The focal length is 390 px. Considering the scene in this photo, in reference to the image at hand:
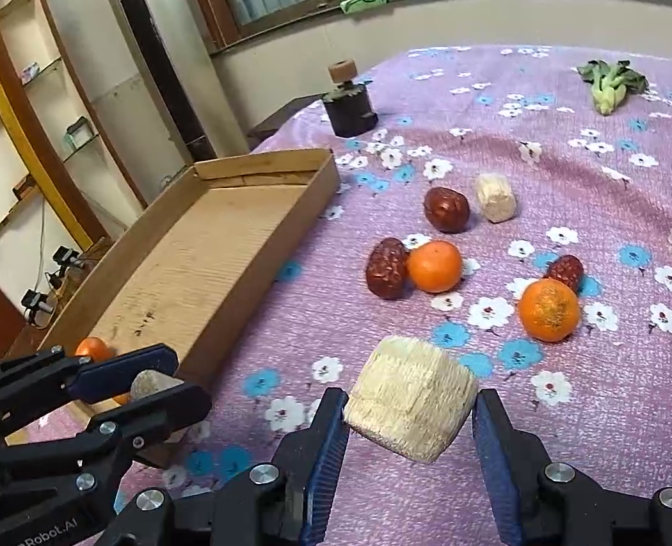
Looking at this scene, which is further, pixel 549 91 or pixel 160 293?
pixel 549 91

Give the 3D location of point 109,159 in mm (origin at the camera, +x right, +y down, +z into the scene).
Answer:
(-1205, -596, 1759)

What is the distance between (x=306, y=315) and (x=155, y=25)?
1894 mm

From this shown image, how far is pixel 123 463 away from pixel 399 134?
39.7 centimetres

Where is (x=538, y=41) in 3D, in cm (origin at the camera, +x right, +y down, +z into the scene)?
(63.2, -80.0, 102.8)

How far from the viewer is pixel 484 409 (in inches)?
3.83

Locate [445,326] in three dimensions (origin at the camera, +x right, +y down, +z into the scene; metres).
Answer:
(0.062, 0.031, 0.217)

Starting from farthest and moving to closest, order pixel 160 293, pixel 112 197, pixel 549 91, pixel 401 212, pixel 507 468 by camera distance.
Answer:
pixel 112 197 > pixel 549 91 > pixel 160 293 > pixel 401 212 > pixel 507 468

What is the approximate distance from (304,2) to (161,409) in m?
1.937

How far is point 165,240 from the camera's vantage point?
0.415 m

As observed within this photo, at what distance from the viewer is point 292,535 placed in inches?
2.48

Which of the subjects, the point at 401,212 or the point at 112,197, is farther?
the point at 112,197

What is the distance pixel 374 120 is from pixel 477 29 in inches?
41.26

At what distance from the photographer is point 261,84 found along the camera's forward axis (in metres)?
1.895

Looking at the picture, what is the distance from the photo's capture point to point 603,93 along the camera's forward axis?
33.3cm

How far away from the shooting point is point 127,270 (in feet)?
1.272

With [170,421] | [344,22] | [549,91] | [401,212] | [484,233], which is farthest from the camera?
[344,22]

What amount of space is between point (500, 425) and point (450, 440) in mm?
17

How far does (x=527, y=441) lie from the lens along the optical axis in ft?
0.262

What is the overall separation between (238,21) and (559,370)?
2.339 metres

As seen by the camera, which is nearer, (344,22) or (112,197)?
(344,22)

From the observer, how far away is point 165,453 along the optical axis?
0.215m

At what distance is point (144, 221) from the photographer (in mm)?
405
